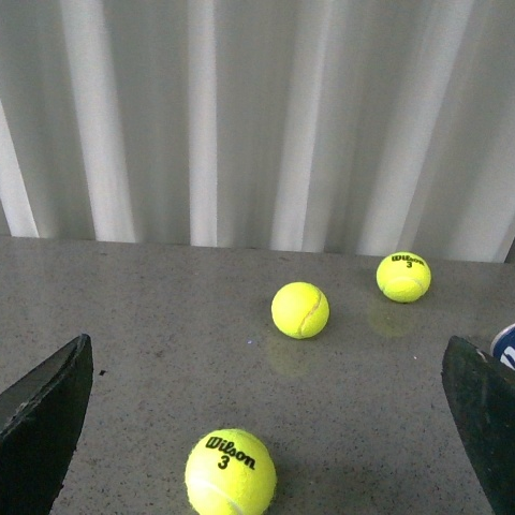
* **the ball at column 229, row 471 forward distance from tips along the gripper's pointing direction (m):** 0.109
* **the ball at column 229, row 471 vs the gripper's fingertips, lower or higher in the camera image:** lower
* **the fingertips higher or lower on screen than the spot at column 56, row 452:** higher
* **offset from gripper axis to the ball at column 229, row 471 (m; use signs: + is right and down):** -0.006, 0.206
